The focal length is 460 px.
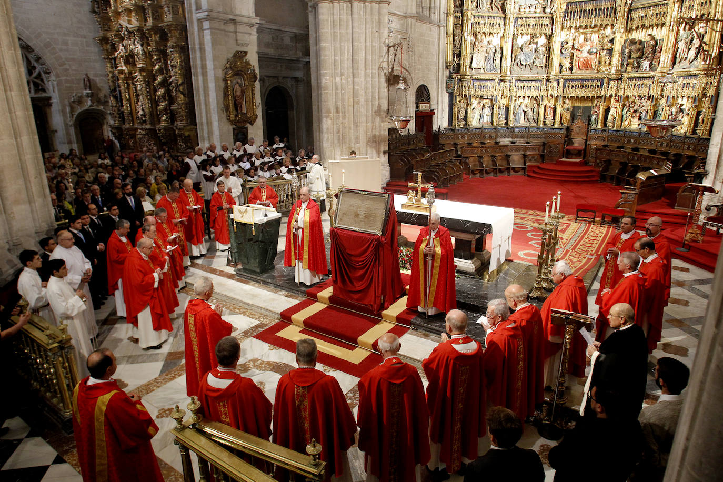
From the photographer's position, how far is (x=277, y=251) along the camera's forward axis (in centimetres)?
927

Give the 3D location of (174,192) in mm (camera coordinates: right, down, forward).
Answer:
(-3555, -925, 8734)

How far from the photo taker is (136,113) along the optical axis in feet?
60.7

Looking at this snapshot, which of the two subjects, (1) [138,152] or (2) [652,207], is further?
(1) [138,152]

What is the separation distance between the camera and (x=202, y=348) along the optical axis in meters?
4.63

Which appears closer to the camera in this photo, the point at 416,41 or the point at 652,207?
the point at 652,207

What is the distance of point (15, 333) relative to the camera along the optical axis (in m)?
4.55

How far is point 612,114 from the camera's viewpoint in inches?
714

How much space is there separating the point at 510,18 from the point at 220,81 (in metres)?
12.2

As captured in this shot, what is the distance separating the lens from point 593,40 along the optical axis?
18250 millimetres

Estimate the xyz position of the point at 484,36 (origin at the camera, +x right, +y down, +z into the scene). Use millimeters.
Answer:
(5184, -8625, 19391)

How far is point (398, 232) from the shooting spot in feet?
29.6

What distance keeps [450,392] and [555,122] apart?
18.7 m

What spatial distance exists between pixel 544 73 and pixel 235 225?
16338 mm

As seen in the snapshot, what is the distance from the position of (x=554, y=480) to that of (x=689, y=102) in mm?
16704

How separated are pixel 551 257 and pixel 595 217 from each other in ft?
17.9

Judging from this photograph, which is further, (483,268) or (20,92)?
(483,268)

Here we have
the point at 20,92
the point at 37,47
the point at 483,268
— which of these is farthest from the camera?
the point at 37,47

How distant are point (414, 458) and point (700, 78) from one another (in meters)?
16.3

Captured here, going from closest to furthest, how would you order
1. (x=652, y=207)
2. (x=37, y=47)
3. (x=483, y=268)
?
(x=483, y=268)
(x=652, y=207)
(x=37, y=47)

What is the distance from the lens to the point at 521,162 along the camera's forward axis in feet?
62.8

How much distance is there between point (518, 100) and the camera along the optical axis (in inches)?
786

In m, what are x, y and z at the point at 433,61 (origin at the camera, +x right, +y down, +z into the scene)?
(3.06, -7.63, 19.58)
